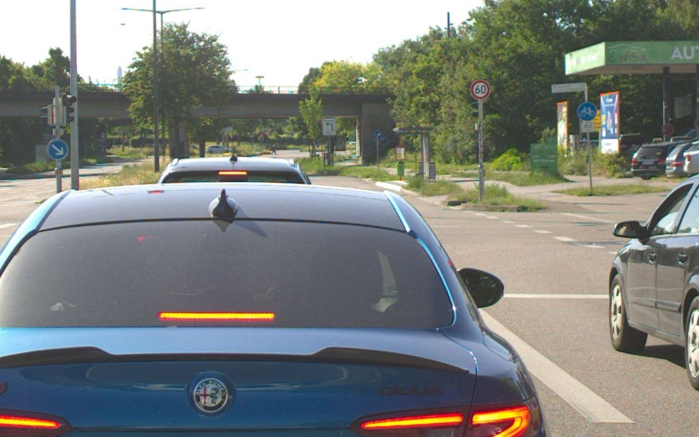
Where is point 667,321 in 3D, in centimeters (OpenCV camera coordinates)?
(226, 73, 1412)

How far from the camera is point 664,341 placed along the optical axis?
15.2m

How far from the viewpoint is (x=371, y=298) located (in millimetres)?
5029

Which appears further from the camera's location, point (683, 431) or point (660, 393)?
point (660, 393)

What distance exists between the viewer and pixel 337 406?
460cm

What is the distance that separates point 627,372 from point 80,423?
9.93 m

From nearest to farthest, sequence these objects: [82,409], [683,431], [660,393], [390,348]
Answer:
[82,409], [390,348], [683,431], [660,393]

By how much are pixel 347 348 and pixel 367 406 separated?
0.29 meters

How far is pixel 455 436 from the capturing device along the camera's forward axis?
4638 millimetres

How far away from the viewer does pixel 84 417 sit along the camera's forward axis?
4551 millimetres

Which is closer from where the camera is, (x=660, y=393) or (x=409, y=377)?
(x=409, y=377)

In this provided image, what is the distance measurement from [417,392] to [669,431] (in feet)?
22.0

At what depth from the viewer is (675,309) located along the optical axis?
14.0 m

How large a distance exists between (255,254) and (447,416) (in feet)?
2.20

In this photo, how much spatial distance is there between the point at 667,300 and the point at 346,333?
949 cm

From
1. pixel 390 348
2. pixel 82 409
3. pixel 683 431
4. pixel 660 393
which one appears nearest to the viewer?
pixel 82 409

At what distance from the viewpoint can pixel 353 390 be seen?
4.54 metres

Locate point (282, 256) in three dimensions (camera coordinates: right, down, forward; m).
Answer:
(-0.18, 0.10, 5.17)

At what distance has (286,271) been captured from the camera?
15.5 feet

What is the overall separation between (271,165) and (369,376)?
1111 cm

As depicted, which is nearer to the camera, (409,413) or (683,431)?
(409,413)

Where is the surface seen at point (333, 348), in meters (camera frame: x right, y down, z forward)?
(-0.04, 0.32, 4.82)

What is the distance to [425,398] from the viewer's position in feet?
15.2
